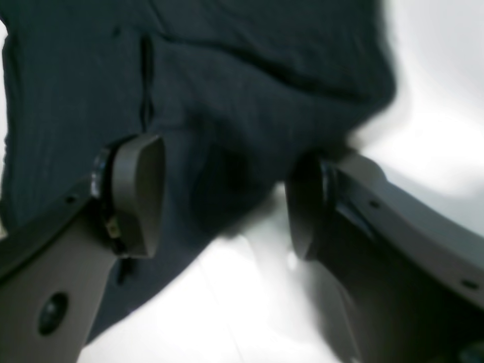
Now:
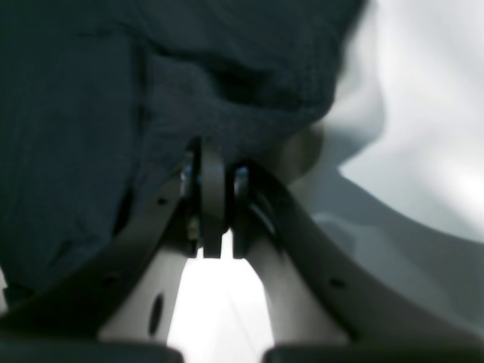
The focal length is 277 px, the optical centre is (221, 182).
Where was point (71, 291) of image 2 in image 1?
on the gripper
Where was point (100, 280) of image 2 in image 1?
on the gripper
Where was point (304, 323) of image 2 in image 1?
on the gripper
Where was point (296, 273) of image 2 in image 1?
on the gripper
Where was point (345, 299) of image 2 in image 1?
on the gripper
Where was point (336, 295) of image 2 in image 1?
on the gripper
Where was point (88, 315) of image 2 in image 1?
on the gripper
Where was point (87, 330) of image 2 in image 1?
on the gripper
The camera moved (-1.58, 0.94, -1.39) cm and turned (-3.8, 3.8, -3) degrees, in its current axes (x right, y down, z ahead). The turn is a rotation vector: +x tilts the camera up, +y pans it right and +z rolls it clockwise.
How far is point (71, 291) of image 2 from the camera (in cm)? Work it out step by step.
Same point in image 1: it moves with the camera, so can't triangulate
Depth by eye: about 5.5 cm
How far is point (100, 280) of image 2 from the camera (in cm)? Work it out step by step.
Same point in image 1: it moves with the camera, so can't triangulate
Depth by eye: about 5.8 cm
